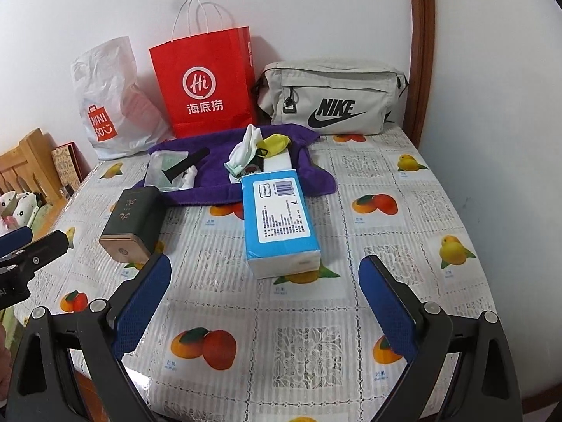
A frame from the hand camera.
the purple towel at (220,143) is the destination; in depth from the camera, the blue tissue pack goes farther
Vertical direction in the photo, the blue tissue pack to the purple towel at (220,143): up.
